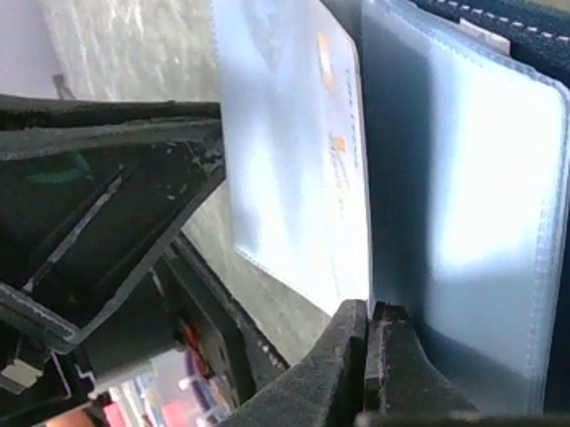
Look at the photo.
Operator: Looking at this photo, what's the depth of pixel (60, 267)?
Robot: 225 mm
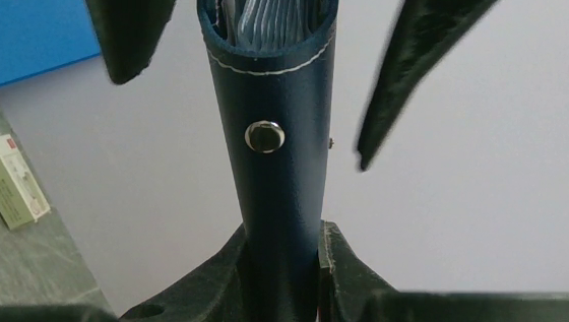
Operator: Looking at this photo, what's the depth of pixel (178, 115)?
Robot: 700 mm
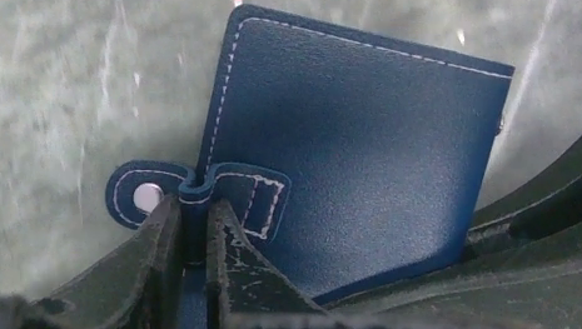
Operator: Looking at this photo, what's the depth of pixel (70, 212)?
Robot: 148 mm
